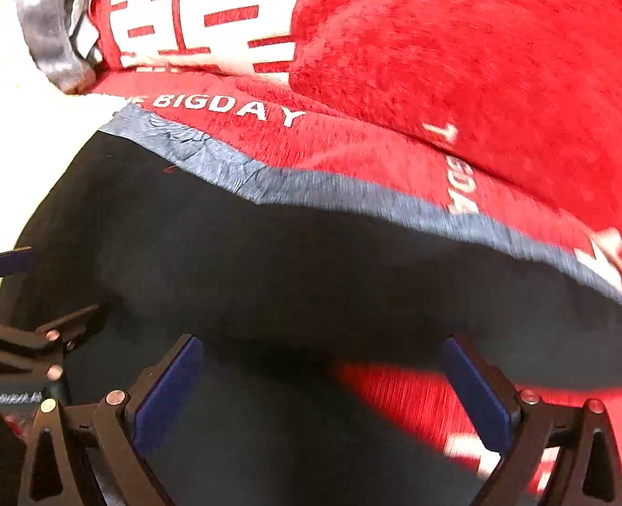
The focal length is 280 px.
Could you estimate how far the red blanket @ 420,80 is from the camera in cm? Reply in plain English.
The depth is 21.6 cm.
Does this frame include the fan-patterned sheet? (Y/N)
N
